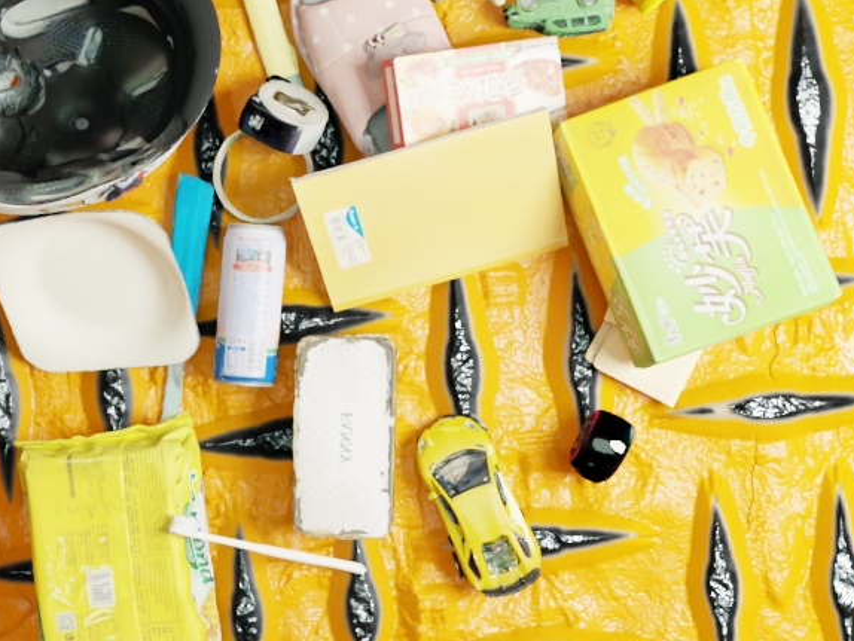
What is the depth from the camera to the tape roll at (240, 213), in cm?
116.5
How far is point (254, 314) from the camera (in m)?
1.121
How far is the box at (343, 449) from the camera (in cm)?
113.8
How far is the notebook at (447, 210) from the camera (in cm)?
110.8
